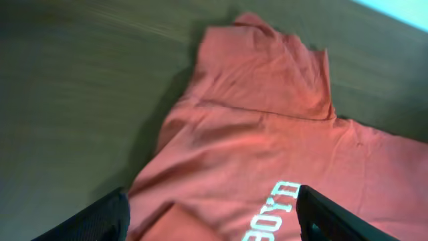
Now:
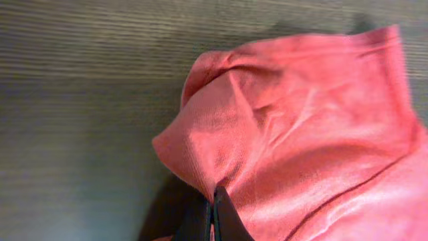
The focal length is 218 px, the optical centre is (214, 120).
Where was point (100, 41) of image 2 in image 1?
[173, 21]
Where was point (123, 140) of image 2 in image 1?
[173, 73]
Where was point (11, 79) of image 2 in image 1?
[124, 27]
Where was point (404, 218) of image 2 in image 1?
[324, 162]
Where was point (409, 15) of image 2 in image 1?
[330, 50]
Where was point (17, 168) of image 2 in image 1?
[114, 73]
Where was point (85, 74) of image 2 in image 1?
[161, 35]
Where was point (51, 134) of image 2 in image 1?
[136, 60]
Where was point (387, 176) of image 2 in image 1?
[315, 132]
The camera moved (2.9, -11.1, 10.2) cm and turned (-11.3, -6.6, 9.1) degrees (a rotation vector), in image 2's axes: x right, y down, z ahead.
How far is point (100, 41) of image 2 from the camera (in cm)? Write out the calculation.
Match in image 1: (173, 21)
Lens distortion: small
Corrected for the turn = (173, 21) rotated by (11.3, 6.6, -9.1) degrees = (175, -27)
Parallax in x = 175 - 100 = 75 px
Pixels from centre = 175 - 214 = -39 px
Depth = (focal length * move right - pixels from centre * move ahead) / parallax = (218 * 2.9 - (-39) * 10.2) / 75 = (632.2 - (-397.8)) / 75 = 1030 / 75 = 13.7 cm
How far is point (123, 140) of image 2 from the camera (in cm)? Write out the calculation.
Match in image 1: (173, 73)
Lens distortion: small
Corrected for the turn = (173, 73) rotated by (11.3, 6.6, -9.1) degrees = (186, 32)
Parallax in y = 32 - 140 = -108 px
Pixels from centre = 32 - 120 = -88 px
Depth = (focal length * move down - pixels from centre * move ahead) / parallax = (218 * (-11.1) - (-88) * 10.2) / (-108) = (-2419.8 - (-897.6)) / (-108) = -1522.2 / (-108) = 14.1 cm
